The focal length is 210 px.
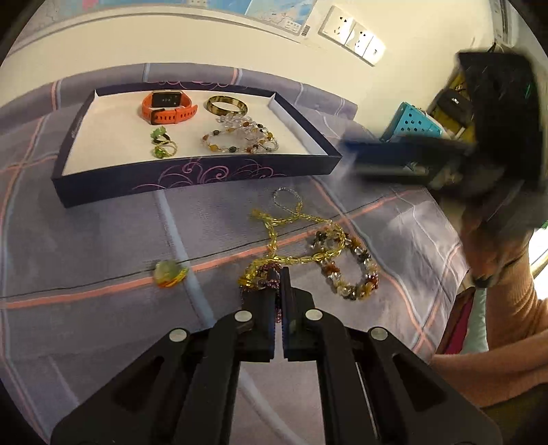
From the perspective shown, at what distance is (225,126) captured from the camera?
240 millimetres

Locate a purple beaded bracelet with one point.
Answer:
(264, 274)

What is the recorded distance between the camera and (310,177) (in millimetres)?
241

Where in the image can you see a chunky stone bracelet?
(349, 270)

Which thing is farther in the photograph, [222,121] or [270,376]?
[222,121]

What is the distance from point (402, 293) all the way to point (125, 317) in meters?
0.236

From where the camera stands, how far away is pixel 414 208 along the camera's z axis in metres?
0.317

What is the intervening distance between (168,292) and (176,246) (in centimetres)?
3.3

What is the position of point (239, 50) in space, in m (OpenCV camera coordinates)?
(-0.068, -0.320, 0.296)

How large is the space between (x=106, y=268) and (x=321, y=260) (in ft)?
0.524

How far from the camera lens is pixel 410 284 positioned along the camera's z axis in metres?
0.192

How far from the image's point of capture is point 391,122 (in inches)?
30.10

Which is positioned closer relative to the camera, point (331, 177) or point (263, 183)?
point (263, 183)

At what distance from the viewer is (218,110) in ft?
0.808

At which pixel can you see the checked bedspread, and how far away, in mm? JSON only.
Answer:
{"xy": [103, 239], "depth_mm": 108}

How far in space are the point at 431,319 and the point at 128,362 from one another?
0.278 meters

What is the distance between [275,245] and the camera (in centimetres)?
16.3

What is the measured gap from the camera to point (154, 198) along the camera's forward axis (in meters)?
0.145

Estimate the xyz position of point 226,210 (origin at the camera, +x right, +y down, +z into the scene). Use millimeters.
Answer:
(-39, -9, 166)

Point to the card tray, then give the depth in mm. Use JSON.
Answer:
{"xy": [192, 171], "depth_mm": 154}

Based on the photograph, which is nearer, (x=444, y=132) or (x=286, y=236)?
(x=286, y=236)
